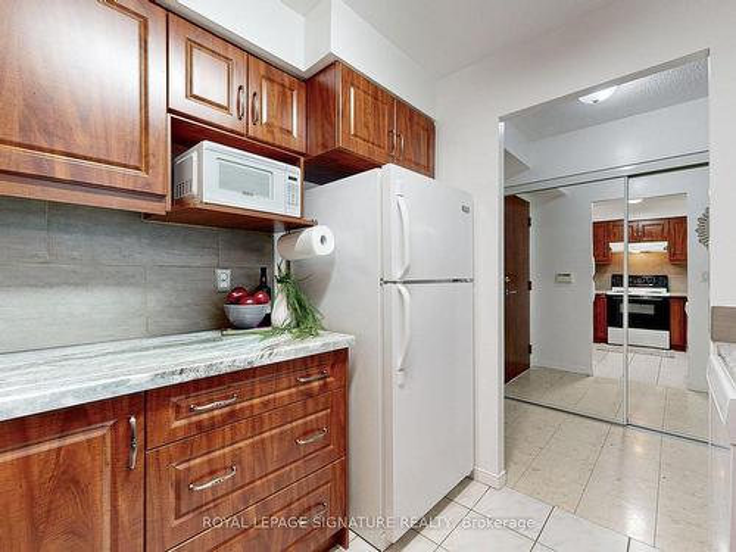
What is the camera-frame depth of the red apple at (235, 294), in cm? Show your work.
Edge pixels: (226, 295), (247, 295)
True size across the line of sight ≈ 10.3 cm
Size in pixels = 247 - 226 = 21 px
Focal length ≈ 340 px
Depth = focal length · true size / size in pixels = 340 · 10.3 / 21 = 166.8 cm
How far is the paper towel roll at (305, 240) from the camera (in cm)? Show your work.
Edge pixels: (276, 247), (334, 238)
True size across the line of sight ≈ 27.7 cm
Size in pixels = √((334 - 276)² + (247 - 238)²) = 59 px
Depth = focal length · true size / size in pixels = 340 · 27.7 / 59 = 159.6 cm
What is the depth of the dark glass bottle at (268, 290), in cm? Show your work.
Edge pixels: (261, 267), (267, 326)
True size across the line of sight ≈ 32.4 cm
Size in pixels = √((267 - 261)² + (326 - 267)²) = 59 px
Depth = focal length · true size / size in pixels = 340 · 32.4 / 59 = 186.7 cm
